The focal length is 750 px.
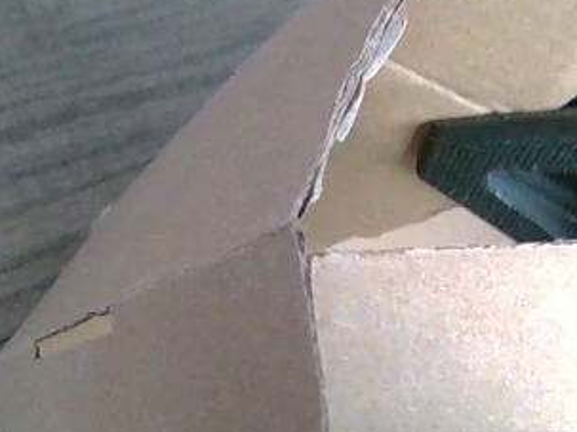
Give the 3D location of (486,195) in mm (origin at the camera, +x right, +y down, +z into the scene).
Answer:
(46, -5, 170)

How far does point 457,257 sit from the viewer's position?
0.093 metres

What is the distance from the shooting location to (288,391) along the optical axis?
0.297ft

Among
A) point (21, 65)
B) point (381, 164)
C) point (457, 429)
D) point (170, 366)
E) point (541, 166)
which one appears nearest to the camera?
point (457, 429)

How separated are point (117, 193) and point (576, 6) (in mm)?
173

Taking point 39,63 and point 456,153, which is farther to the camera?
point 39,63

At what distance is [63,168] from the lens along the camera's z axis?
256mm

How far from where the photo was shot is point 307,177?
9.6cm

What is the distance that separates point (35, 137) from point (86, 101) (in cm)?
2.2

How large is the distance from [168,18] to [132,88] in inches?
1.24

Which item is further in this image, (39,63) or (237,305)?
(39,63)

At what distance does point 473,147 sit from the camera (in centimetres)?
15.9

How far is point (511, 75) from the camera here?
0.149 metres

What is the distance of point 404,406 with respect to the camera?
0.087 meters

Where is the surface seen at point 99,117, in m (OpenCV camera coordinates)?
(-0.063, -0.033, 0.265)

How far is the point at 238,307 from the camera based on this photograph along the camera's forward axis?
0.331ft

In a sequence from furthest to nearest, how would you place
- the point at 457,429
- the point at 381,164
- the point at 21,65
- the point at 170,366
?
the point at 21,65
the point at 381,164
the point at 170,366
the point at 457,429

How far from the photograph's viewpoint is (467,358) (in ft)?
0.296

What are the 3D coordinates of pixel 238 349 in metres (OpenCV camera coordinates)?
(-0.007, 0.018, 0.101)

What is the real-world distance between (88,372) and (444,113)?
0.303 ft

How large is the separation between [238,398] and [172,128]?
188 millimetres

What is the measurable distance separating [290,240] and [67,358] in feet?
0.311

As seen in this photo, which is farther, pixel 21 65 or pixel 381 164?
pixel 21 65
